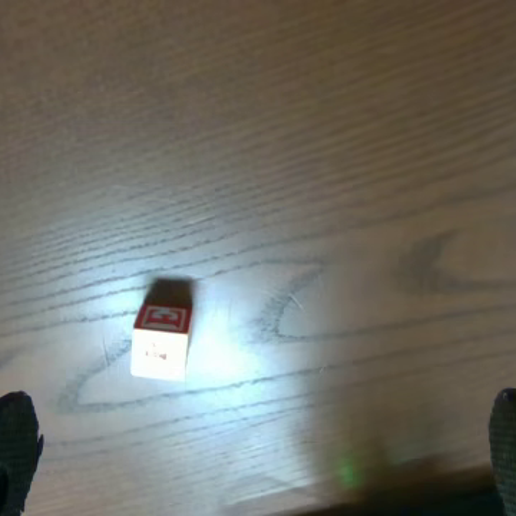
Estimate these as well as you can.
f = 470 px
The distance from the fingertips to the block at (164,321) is 17.0 centimetres.
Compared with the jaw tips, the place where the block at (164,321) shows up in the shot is higher.
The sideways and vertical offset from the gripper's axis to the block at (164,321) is 5.2 centimetres to the left and 6.9 centimetres down.
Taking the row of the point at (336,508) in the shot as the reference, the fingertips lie above it.
